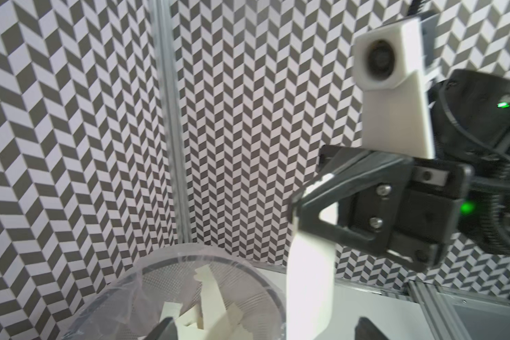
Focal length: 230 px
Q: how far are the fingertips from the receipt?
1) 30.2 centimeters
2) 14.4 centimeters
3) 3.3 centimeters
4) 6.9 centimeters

4) 6.9 centimeters

